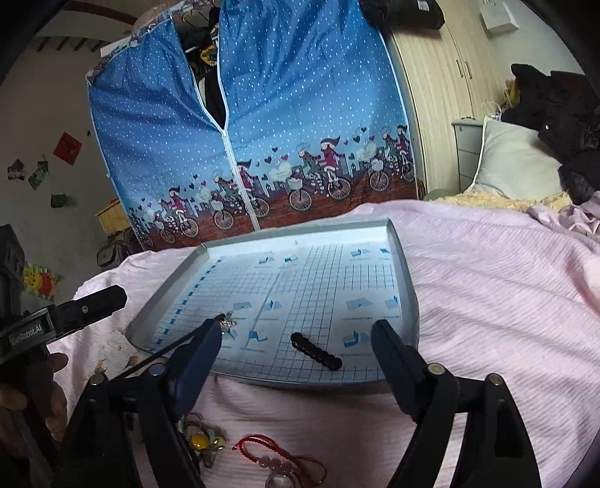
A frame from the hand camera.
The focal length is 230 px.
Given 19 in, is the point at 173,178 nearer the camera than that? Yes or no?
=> No.
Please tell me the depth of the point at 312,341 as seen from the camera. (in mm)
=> Roughly 219 mm.
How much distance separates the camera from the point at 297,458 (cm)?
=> Its depth is about 12.4 cm.
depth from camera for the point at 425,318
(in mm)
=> Roughly 194 mm.
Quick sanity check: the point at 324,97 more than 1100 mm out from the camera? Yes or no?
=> No.
